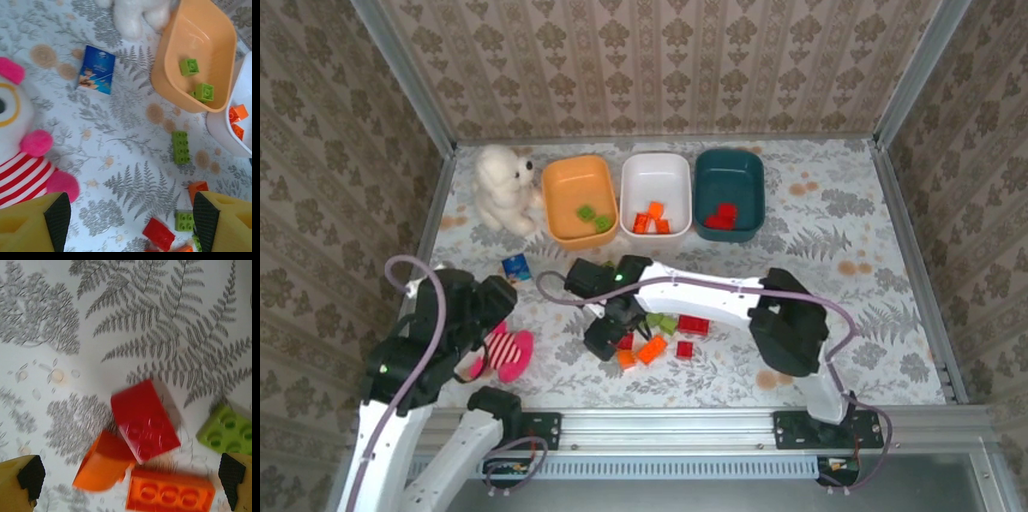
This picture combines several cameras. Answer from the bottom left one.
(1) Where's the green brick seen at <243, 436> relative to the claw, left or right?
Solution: right
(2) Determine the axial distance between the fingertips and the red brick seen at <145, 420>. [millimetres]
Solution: 42 mm
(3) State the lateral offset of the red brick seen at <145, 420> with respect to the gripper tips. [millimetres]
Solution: right by 9 mm
